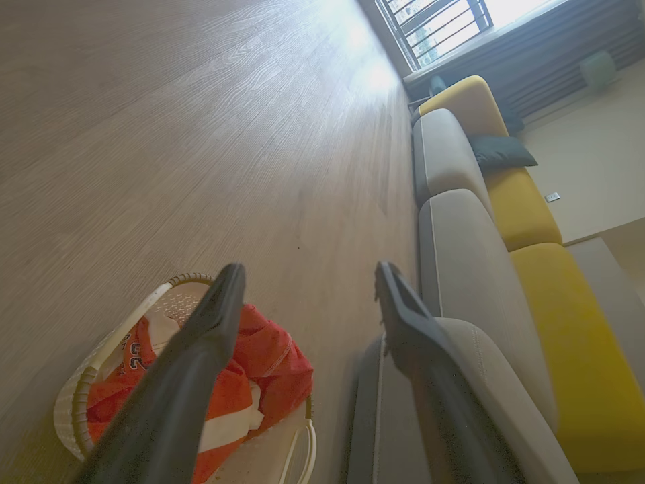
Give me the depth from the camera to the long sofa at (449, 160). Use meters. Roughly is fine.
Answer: About 1.99 m
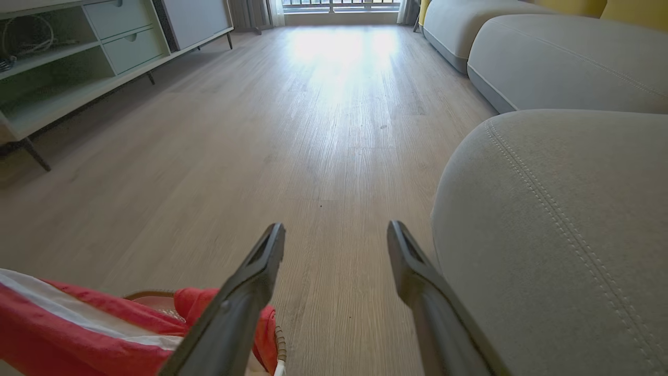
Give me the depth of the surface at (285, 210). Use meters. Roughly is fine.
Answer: About 0.73 m
